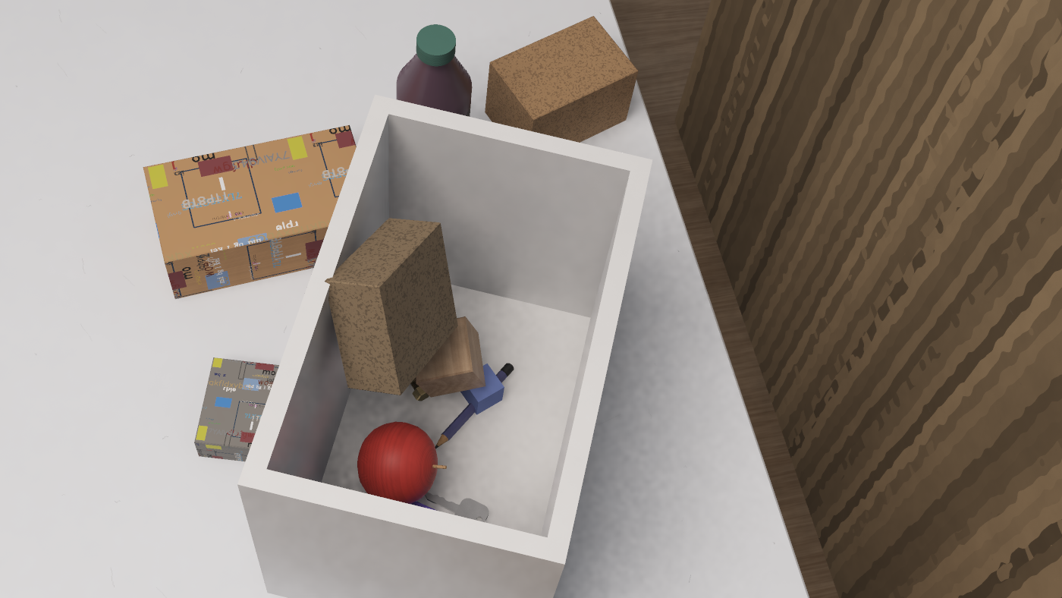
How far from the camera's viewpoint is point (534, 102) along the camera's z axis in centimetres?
114.5

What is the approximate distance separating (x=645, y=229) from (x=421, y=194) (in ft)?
0.789

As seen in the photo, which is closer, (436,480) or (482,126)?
(482,126)

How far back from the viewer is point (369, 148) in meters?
0.931

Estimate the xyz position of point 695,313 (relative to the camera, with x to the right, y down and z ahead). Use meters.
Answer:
(0.139, 0.012, 1.145)

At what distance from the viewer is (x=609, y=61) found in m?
1.174

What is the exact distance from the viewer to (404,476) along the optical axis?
978mm

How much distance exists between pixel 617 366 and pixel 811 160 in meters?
0.753

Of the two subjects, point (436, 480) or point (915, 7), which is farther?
point (915, 7)

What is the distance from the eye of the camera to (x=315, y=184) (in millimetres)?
1101

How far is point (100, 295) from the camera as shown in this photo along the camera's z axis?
110.3 cm

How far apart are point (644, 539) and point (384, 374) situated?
271 mm

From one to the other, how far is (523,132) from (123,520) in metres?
0.417

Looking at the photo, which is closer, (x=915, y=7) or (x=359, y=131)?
(x=359, y=131)

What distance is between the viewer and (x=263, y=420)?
827 mm

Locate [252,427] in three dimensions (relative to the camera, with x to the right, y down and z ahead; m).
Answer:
(-0.211, 0.097, 1.029)

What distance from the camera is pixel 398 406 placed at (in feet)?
3.530
